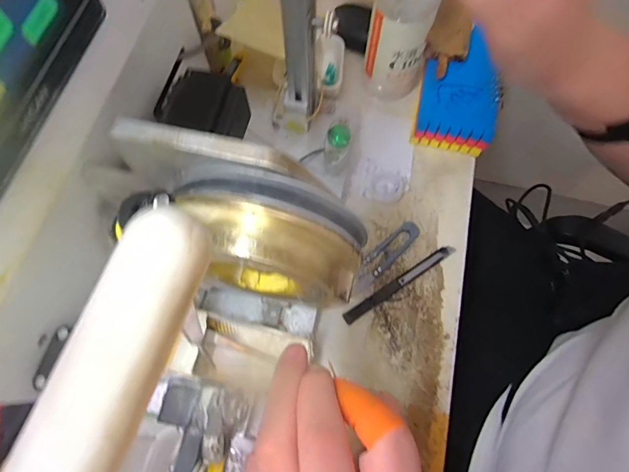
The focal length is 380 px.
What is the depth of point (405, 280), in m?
0.36
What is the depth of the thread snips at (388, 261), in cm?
37.3
